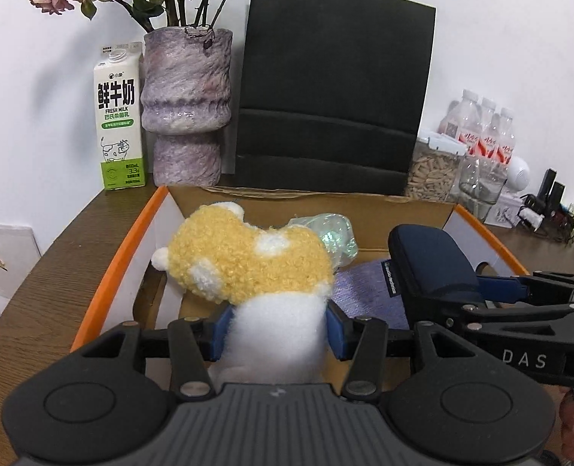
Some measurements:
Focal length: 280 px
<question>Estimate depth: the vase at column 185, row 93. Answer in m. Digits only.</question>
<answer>0.312</answer>
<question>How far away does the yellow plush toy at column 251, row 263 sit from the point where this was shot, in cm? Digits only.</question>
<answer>14.3</answer>
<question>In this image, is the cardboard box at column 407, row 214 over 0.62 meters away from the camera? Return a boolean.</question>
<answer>False</answer>
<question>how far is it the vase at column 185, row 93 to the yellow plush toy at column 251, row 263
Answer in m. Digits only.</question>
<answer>0.279</answer>
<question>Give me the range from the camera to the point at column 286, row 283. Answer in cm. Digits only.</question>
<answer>13.8</answer>
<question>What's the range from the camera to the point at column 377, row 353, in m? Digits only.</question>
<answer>0.077</answer>
